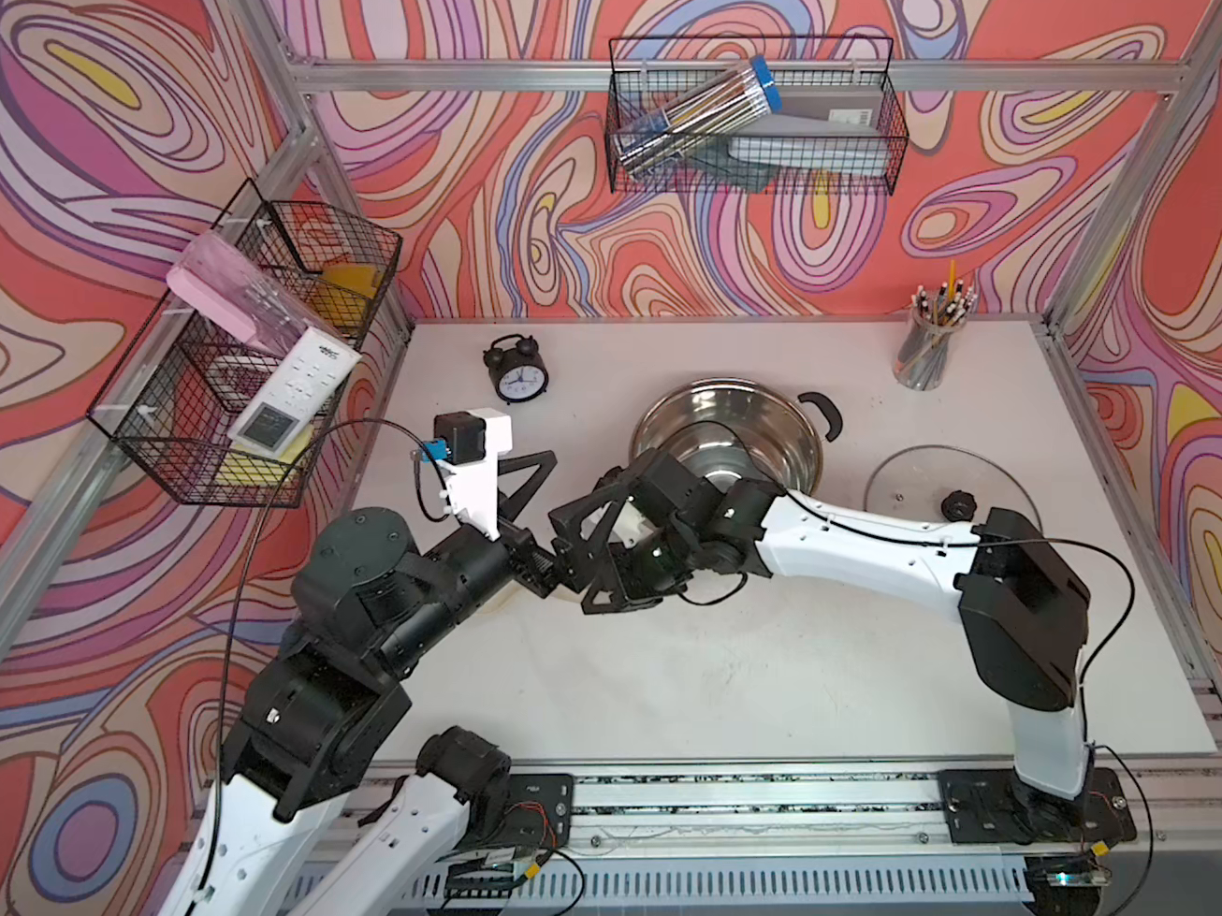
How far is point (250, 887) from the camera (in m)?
0.392
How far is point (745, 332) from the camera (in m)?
1.261
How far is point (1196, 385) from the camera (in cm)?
92.0
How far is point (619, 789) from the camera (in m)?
0.780
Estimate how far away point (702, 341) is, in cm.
124.3
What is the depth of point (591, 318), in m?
1.267
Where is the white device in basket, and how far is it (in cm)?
(290, 404), 70.4 cm
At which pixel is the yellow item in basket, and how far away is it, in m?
(346, 291), 0.789 m
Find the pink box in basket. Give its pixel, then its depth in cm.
(236, 287), 72.9 cm
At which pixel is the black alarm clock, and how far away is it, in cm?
(518, 375), 108.2 cm
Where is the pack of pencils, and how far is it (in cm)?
(744, 94), 78.8 cm
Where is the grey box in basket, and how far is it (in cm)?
(817, 129), 89.4 cm
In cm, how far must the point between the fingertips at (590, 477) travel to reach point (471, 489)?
12.0
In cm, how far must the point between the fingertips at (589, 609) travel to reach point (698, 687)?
17.8
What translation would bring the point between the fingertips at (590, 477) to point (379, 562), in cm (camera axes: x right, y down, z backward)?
-9.9, 2.7, 17.9
